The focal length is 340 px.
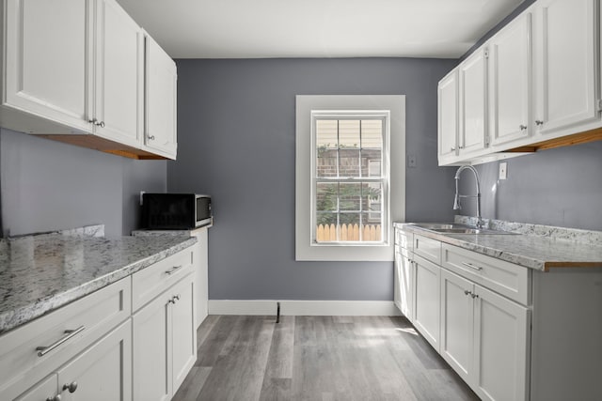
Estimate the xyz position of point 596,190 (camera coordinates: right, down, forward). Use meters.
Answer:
(1.61, -0.06, 1.87)

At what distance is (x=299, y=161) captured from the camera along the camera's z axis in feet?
11.2

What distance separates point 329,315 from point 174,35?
2958mm

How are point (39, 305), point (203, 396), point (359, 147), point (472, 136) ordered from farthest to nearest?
point (359, 147)
point (472, 136)
point (203, 396)
point (39, 305)

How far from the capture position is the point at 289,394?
204 centimetres

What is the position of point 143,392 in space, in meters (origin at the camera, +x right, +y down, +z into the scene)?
(-0.64, 0.78, 1.40)

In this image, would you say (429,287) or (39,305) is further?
(429,287)

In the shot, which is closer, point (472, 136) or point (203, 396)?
point (203, 396)

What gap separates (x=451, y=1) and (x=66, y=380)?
2990 mm

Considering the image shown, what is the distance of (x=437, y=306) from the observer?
2.38 metres

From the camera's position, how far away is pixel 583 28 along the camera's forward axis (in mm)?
1528

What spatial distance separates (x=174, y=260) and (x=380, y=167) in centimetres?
239

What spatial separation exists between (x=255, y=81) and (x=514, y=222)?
8.56 feet

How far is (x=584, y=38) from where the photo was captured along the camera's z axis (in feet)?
4.99

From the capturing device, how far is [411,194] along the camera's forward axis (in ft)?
11.3

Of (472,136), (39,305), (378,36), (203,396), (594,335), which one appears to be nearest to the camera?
(39,305)

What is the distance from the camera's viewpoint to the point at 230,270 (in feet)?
11.3

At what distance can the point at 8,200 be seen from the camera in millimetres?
1620

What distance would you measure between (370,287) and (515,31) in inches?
94.9

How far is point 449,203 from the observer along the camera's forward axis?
3.44m

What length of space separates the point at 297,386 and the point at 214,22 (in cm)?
275

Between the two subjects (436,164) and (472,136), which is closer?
(472,136)

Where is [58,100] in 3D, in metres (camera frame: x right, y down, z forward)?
(-1.01, -0.41, 1.42)
